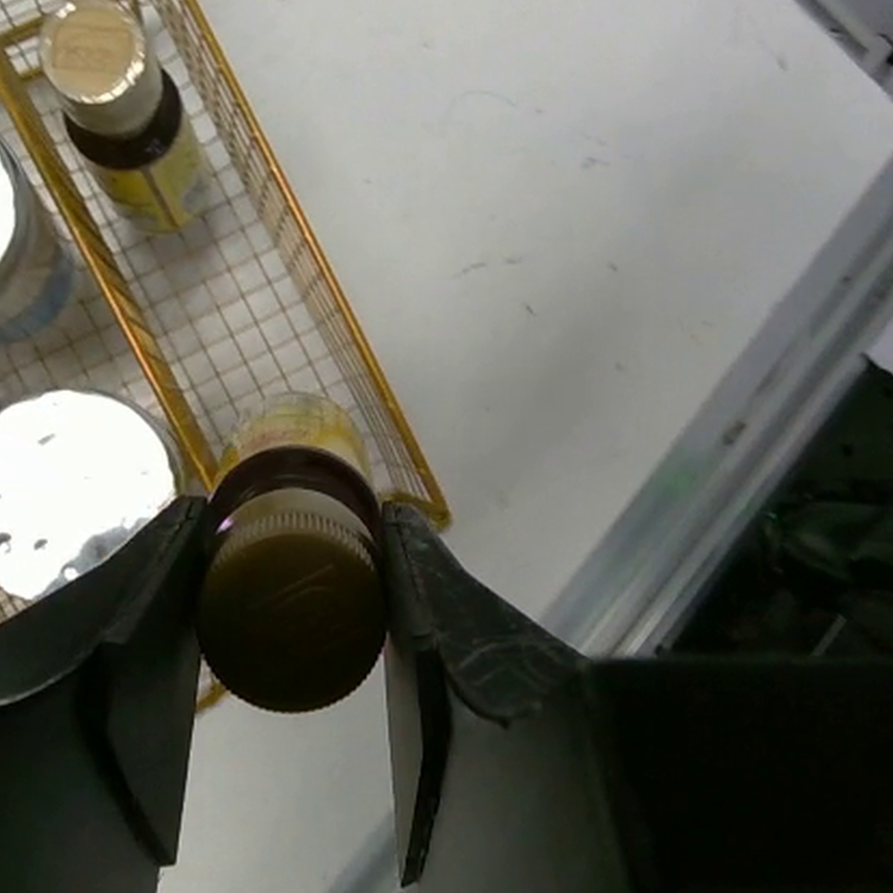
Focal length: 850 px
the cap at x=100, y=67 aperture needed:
26 mm.
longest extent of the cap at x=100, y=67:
37 mm.
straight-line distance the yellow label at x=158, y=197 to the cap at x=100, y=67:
92 mm.
